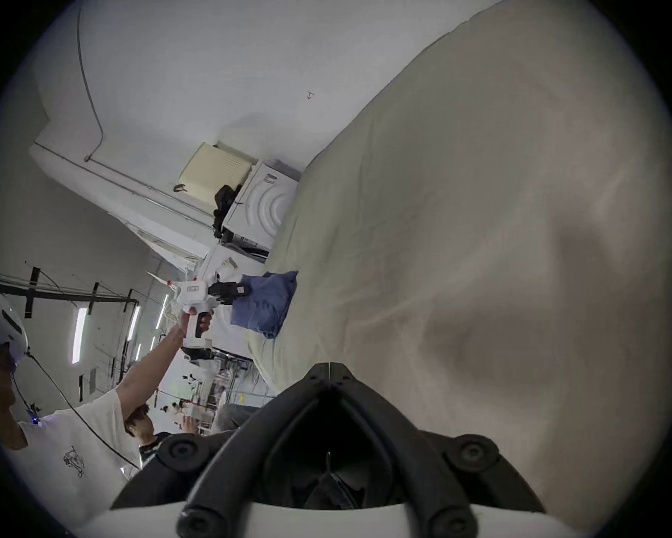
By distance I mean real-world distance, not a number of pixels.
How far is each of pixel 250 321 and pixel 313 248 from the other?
0.26 m

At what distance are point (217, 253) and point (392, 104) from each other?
1.11 metres

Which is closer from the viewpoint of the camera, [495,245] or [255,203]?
[495,245]

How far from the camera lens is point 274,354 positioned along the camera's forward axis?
0.46m

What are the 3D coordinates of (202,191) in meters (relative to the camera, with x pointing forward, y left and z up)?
(1.257, 0.956, 0.561)

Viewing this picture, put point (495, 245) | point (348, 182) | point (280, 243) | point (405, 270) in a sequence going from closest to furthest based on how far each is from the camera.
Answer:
point (495, 245) < point (405, 270) < point (348, 182) < point (280, 243)

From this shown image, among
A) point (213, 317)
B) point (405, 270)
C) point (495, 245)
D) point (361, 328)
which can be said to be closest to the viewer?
point (495, 245)

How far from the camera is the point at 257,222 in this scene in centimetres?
122.9

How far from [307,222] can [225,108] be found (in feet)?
3.88

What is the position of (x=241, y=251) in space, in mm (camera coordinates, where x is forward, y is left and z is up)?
(1196, 571, 108)

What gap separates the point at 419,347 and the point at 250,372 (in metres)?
3.12

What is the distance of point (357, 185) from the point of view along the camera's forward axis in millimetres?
410

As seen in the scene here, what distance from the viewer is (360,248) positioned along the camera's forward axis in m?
0.31

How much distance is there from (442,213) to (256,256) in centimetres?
123.2

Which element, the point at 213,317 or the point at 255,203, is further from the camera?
the point at 255,203

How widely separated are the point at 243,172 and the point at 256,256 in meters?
0.67

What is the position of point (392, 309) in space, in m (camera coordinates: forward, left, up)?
(0.204, -0.057, -0.040)

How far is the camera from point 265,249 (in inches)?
49.63

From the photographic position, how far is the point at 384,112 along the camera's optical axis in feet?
1.56

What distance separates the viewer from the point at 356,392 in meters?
0.08

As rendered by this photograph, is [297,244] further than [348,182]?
Yes

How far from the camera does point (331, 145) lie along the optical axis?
983 mm

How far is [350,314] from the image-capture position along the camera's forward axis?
0.867 ft
